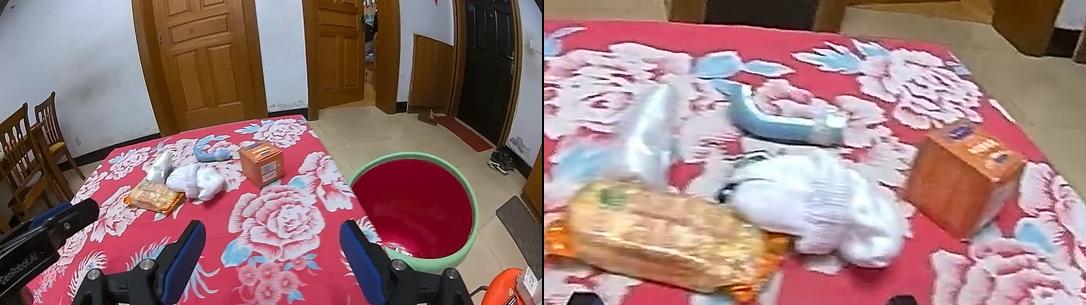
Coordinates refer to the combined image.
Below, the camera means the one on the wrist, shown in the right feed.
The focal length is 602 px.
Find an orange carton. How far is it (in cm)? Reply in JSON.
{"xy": [963, 175], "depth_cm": 30.2}
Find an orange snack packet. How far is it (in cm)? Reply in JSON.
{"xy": [665, 239], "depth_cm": 25.1}
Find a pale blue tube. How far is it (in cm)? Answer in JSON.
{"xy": [782, 121], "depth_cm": 35.5}
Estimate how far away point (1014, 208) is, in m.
0.347
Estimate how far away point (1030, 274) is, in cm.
29.9
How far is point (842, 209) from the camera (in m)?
0.266
